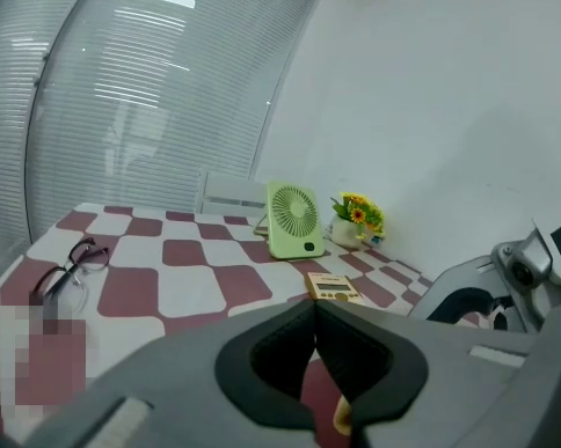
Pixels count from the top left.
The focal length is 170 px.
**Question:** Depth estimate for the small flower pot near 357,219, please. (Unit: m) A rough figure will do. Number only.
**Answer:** 0.39

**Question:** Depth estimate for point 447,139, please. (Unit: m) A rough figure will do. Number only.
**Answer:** 0.35

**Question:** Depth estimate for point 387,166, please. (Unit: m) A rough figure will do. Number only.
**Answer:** 0.54

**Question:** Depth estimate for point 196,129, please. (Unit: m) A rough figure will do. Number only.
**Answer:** 0.66

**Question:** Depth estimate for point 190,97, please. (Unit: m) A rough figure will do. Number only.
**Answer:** 0.60

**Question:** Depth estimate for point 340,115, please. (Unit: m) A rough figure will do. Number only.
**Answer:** 0.75

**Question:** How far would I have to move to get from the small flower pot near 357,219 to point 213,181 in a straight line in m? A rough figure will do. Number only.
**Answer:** 0.61

